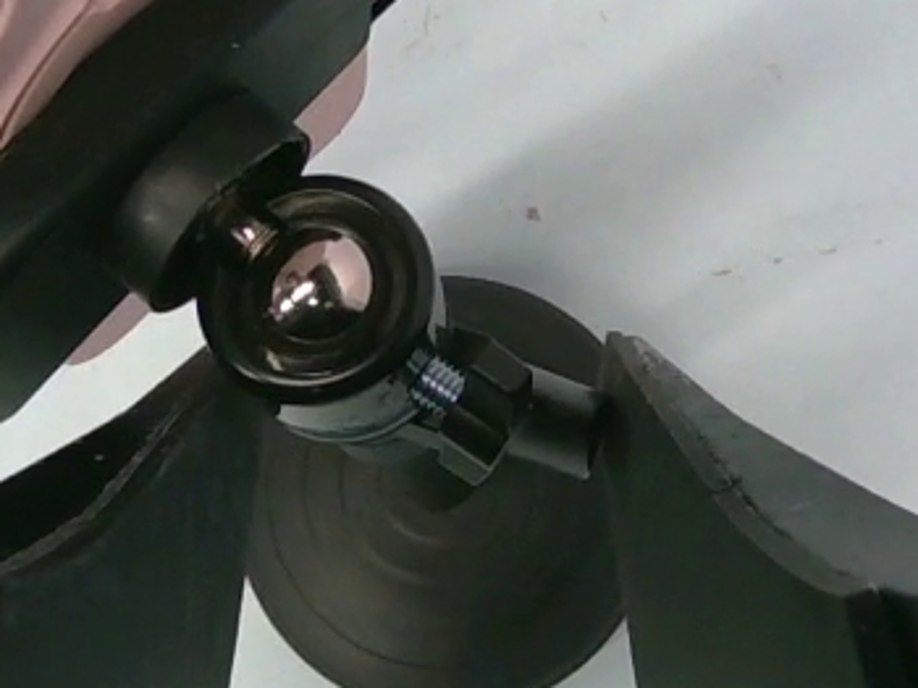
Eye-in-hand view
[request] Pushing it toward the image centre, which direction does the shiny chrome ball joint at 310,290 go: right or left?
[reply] right
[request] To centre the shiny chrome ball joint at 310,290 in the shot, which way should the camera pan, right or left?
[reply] left
